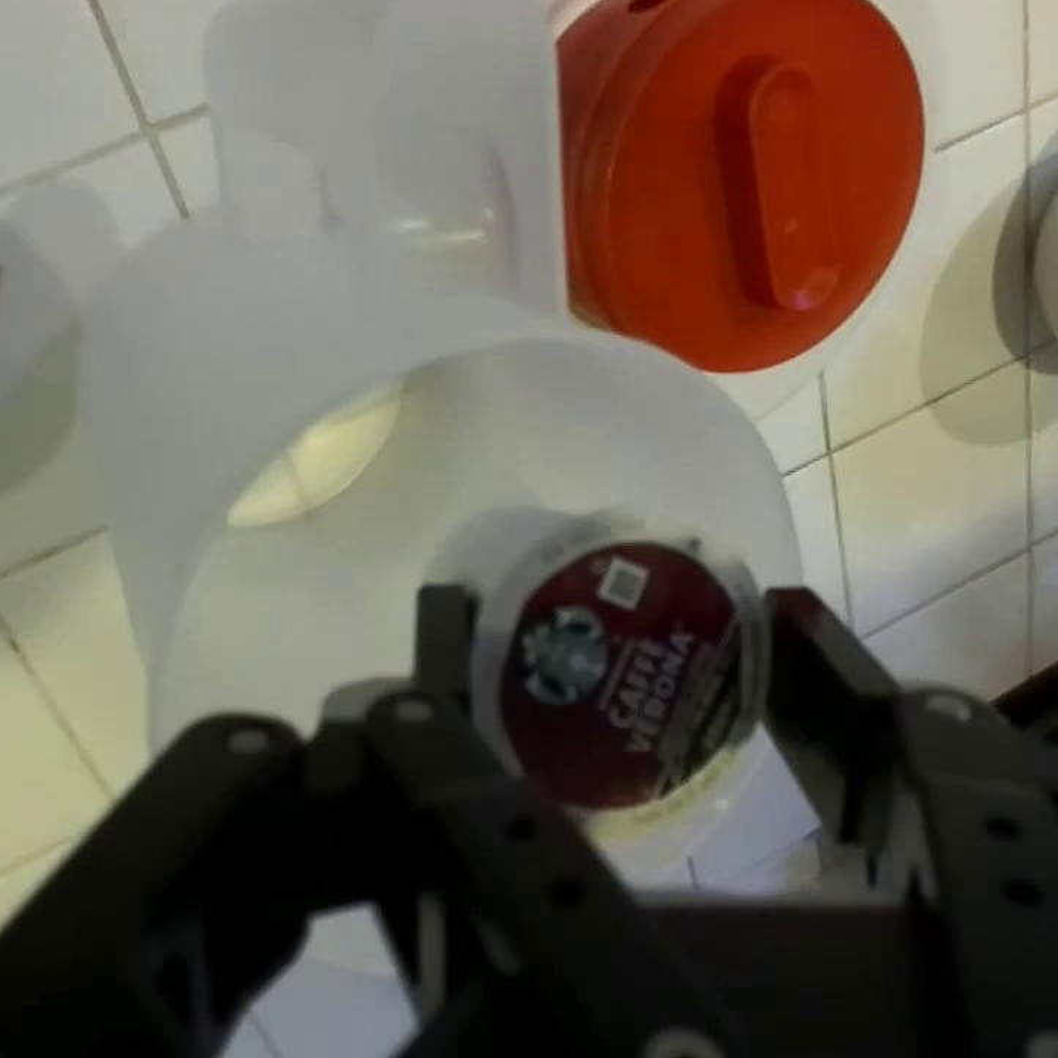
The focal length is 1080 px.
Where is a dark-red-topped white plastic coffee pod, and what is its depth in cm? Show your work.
Position in the image: (623, 674)
Endpoints: (618, 523), (618, 811)
Apparent size = 811 - 523 = 288 px
Real size: about 4.3 cm
Depth = focal length * real size / apparent size = 1080 * 4.3 / 288 = 16.1 cm
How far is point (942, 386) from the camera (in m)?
0.48
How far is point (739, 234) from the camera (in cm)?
31.3
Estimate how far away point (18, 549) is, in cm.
36.0
